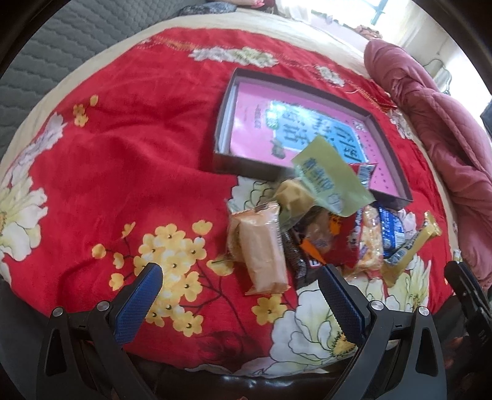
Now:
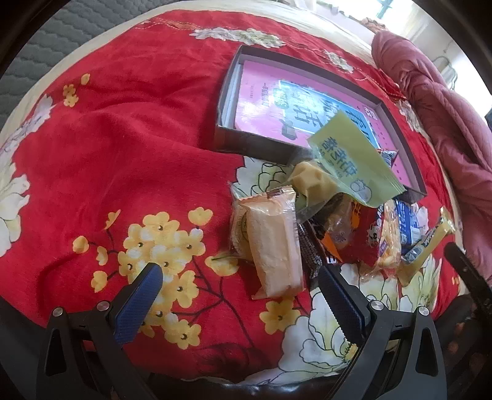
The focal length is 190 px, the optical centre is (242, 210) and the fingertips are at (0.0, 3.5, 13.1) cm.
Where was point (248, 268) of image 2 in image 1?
[241, 269]
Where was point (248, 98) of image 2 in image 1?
[243, 121]
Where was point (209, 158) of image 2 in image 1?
[208, 179]
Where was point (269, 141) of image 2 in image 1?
[258, 163]
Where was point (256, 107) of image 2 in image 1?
[250, 129]
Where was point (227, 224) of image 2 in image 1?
[224, 233]
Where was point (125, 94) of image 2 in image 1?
[132, 117]
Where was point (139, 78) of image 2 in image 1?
[144, 102]
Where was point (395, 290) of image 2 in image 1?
[380, 290]
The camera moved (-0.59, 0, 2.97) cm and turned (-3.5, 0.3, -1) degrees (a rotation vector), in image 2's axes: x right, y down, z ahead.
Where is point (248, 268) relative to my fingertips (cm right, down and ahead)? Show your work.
Match in image 1: (241, 269)
Lens distortion: too large to triangulate
Estimated depth ≈ 12.8 cm
Right of the camera = (x - centre x) · depth / focal length = (248 - 242) · 12.8 / 190 = 0.4 cm
Down from the camera = (y - centre y) · depth / focal length = (268 - 210) · 12.8 / 190 = 3.9 cm
From the fingertips = (right, down, depth) - fingertips = (0.4, 3.9, 12.8) - (0.0, 3.5, 13.1) = (0.4, 0.4, -0.3) cm
Is that point where the fingertips would close? yes
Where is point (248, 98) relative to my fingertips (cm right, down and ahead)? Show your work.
Match in image 1: (243, 121)
Lens distortion: too large to triangulate
Estimated depth ≈ 20.0 cm
Right of the camera ≈ 0.8 cm
Down from the camera ≈ -13.5 cm
From the fingertips = (right, down, depth) - fingertips = (0.8, -13.5, 20.0) - (0.0, 3.5, 13.1) = (0.8, -17.0, 6.9) cm
Is that point where the fingertips would close? no
